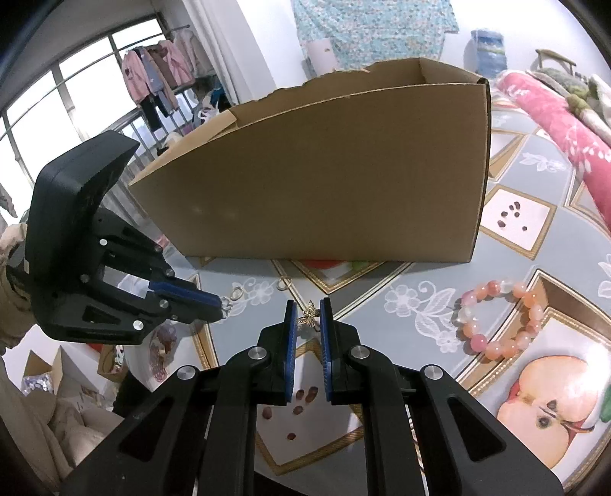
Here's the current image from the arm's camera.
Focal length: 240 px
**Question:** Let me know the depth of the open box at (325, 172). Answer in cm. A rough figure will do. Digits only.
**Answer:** 11

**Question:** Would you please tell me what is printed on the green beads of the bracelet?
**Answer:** The bracelet's beads are pink and peach, not green.

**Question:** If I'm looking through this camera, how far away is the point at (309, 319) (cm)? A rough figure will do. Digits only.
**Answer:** 15

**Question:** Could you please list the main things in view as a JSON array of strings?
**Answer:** ["cardboard box", "beaded bracelet", "small gold-coloured jewellery piece", "patterned tablecloth", "black grippers", "hanging clothes", "window", "curtain", "water jug", "pink floral fabric"]

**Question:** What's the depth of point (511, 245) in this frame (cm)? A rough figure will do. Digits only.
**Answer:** 12

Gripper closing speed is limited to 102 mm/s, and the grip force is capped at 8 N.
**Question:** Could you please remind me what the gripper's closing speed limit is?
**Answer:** 102 mm/s

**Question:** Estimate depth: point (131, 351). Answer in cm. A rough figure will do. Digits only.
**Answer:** 19

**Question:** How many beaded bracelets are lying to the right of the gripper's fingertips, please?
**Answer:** One

